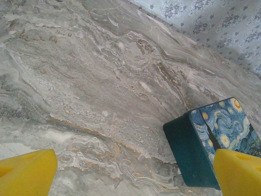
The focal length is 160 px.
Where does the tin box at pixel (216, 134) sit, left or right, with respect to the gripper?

For alignment with the tin box at pixel (216, 134), the direction of travel is right.

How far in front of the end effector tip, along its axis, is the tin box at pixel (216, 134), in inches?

The fingertips would come level with the tin box at pixel (216, 134) after a forward move of 6.0 inches.

